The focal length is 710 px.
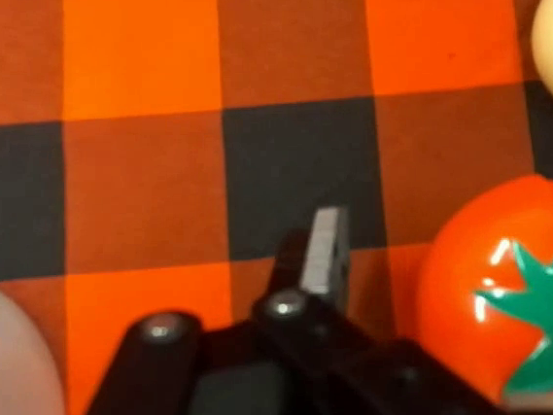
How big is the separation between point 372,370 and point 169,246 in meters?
0.102

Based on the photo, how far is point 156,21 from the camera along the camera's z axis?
19.7 cm

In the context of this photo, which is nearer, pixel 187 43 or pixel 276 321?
pixel 276 321

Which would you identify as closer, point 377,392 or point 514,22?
point 377,392

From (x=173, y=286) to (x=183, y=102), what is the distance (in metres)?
0.048

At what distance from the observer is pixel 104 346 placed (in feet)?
0.618

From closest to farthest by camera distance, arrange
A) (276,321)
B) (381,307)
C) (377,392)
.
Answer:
(377,392) → (276,321) → (381,307)

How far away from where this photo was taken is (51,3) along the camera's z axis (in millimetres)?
201

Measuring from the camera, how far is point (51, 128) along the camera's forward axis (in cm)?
19.7

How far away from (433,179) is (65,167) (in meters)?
0.095

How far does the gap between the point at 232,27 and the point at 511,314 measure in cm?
10.8

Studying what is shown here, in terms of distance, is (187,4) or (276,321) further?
(187,4)

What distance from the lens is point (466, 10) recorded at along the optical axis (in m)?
0.186

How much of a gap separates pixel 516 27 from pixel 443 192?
0.050 metres

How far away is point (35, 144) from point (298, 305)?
0.107 m

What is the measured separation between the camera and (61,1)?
20.1cm

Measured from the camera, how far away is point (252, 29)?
0.193 meters

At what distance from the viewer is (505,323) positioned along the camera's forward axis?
5.25 inches

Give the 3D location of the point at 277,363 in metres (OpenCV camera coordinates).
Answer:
(0.001, 0.025, 0.116)

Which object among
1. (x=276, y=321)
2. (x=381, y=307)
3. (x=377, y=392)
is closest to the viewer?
(x=377, y=392)

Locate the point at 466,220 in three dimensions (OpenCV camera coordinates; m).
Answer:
(0.040, 0.003, 0.146)

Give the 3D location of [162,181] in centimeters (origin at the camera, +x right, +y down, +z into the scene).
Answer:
(-2.9, -0.7, 19.1)

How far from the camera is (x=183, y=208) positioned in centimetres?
19.0
